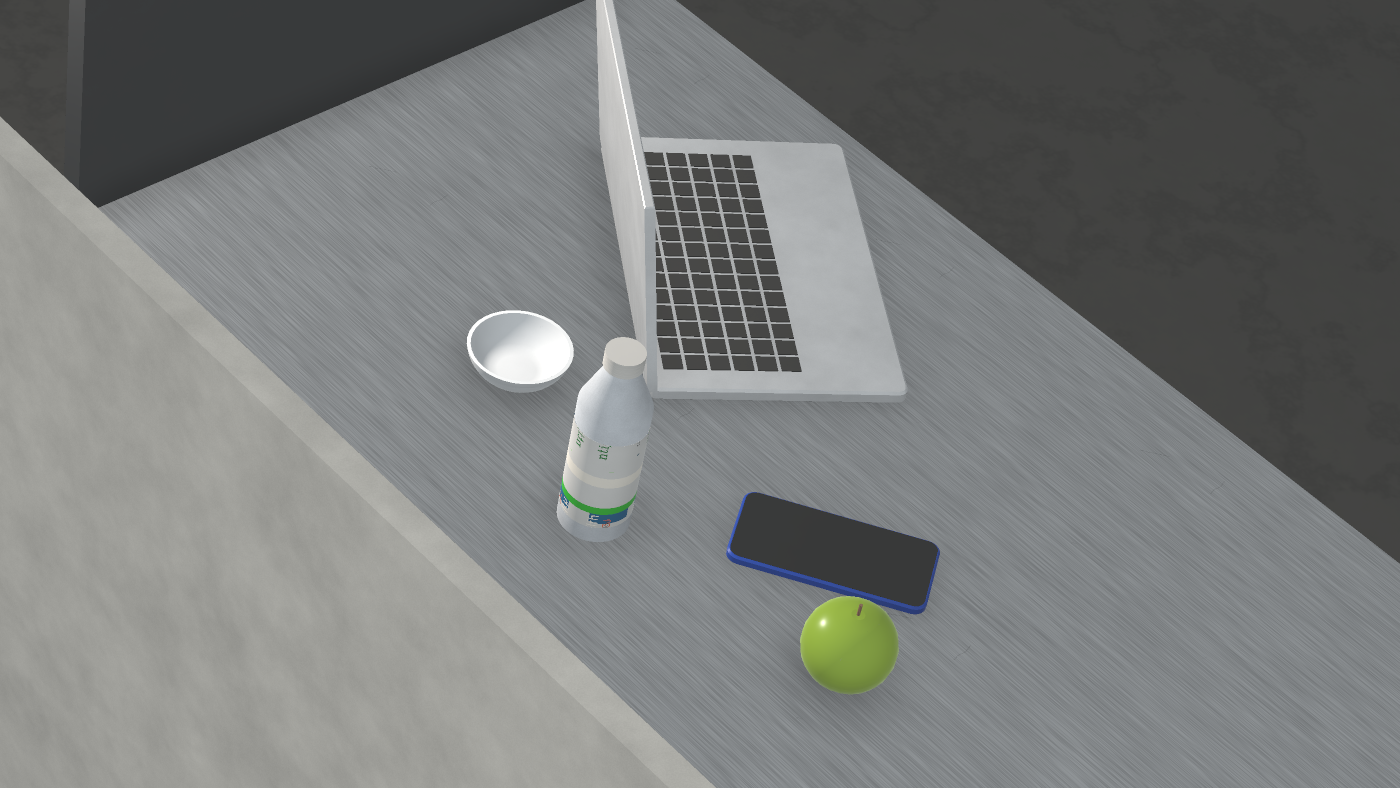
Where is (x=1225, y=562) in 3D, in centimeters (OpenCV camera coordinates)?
(40.3, 12.9, 243.1)

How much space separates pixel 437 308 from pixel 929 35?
1.706 m

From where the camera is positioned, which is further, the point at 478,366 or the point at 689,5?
the point at 689,5

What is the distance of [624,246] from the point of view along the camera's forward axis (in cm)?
252.8

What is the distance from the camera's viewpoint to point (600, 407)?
225.6 cm

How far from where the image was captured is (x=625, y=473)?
7.529 ft

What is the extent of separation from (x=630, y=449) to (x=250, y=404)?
0.539 meters

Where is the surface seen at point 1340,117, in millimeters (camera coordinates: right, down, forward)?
(828, -357, 4093)

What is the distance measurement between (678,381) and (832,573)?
218mm

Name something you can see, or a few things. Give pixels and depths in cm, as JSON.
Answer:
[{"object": "phone", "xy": [833, 552], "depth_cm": 235.9}, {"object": "bowl", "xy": [519, 350], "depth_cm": 246.9}]

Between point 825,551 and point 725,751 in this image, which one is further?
point 825,551

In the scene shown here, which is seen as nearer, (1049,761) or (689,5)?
(1049,761)

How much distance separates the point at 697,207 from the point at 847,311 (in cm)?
16.2

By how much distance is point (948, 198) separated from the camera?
3842 millimetres

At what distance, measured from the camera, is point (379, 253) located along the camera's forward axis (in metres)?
2.530

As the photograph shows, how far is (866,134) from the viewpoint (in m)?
3.907

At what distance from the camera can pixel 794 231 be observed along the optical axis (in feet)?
8.579

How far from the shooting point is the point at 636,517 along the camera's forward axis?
93.07 inches
